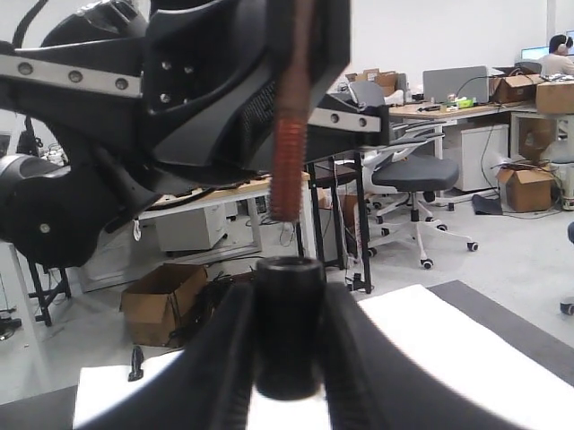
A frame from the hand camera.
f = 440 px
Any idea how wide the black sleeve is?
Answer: Approx. 1.5cm.
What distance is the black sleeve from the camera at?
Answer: Approx. 10.6cm.
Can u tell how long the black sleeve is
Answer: Approx. 3.4cm.
